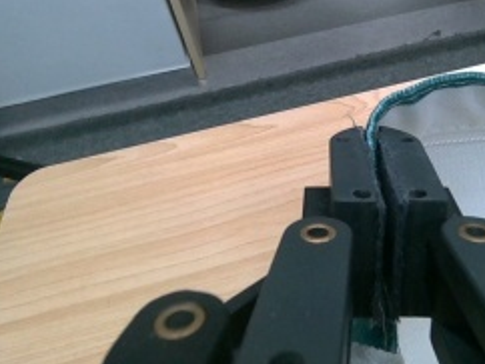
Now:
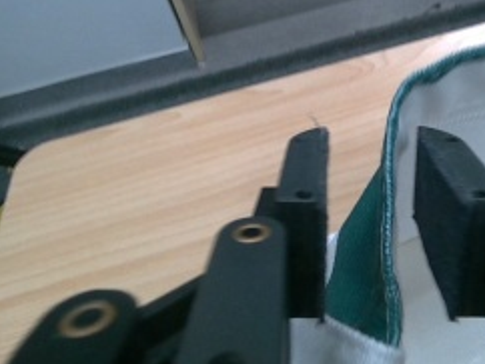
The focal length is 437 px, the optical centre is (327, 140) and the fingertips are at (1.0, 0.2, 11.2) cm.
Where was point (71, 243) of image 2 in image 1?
[60, 272]
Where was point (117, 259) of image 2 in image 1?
[106, 289]
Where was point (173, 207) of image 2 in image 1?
[163, 239]
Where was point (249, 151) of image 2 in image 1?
[240, 185]
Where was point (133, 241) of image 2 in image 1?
[122, 272]
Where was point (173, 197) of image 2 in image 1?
[164, 229]
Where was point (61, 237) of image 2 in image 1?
[50, 265]
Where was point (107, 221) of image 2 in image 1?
[97, 250]
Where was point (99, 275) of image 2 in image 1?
[87, 305]
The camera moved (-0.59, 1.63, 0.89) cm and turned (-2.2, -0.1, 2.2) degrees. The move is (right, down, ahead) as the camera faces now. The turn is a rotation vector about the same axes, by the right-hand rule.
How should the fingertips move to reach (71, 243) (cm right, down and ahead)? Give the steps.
In image 1: (60, 272)
Lens distortion: small
With the camera's turn undone = (60, 272) rotated by (2.2, 0.1, -2.2) degrees = (69, 264)
Shift in y = 264 - 243 = 21 px
Pixels from centre = 264 - 140 = 124 px
Depth = (focal length × move down - pixels from centre × move ahead) / shift = (437 × 1.63 - 124 × 0.89) / 21 = (712.31 - 110.36) / 21 = 601.95 / 21 = 28.7 cm
Right of the camera ≈ -17.0 cm
Down from the camera ≈ 6.8 cm
From the fingertips = (right, down, depth) - fingertips = (-17.0, 6.8, 28.7) - (1.0, 0.2, 11.2) = (-18.0, 6.6, 17.5) cm
If I closed now, would that point be between the fingertips? no
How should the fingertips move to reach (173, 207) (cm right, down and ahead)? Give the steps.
In image 1: (163, 239)
Lens distortion: small
With the camera's turn undone = (163, 239) rotated by (2.2, 0.1, -2.2) degrees = (169, 228)
Shift in y = 228 - 207 = 21 px
Pixels from centre = 228 - 140 = 88 px
Depth = (focal length × move down - pixels from centre × move ahead) / shift = (437 × 1.63 - 88 × 0.89) / 21 = (712.31 - 78.32) / 21 = 633.99 / 21 = 30.2 cm
Right of the camera = (x - centre x) × depth / focal length = (173 - 327) × 30.2 / 437 = -10.6 cm
Down from the camera = (y - centre y) × depth / focal length = (207 - 140) × 30.2 / 437 = 4.6 cm
From the fingertips = (right, down, depth) - fingertips = (-10.6, 4.6, 30.2) - (1.0, 0.2, 11.2) = (-11.6, 4.4, 19.0) cm
If I closed now, would that point be between the fingertips? no
